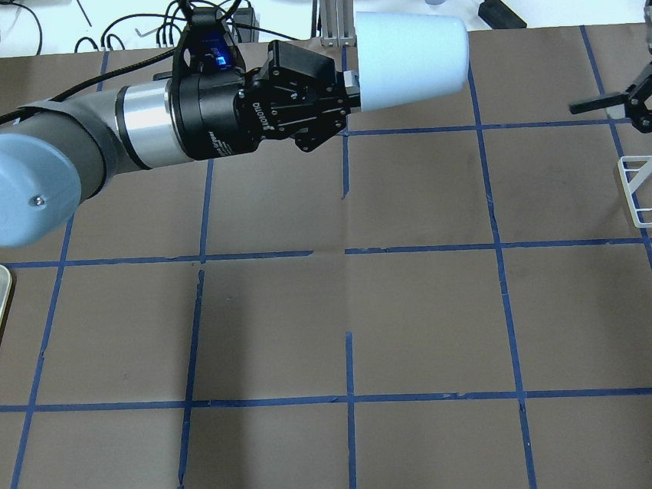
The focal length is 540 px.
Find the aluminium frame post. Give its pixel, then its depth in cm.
(337, 14), 99.6 cm
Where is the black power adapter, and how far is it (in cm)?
(496, 14), 115.4 cm
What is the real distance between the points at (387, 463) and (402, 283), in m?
0.274
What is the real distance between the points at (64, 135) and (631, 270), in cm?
80.9
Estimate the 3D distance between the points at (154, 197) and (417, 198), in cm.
46.4
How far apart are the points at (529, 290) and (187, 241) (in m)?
0.565
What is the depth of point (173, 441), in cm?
77.5
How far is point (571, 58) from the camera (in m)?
1.026
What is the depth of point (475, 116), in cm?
98.5
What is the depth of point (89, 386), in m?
0.810
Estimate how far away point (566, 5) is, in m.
1.188
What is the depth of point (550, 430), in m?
0.753
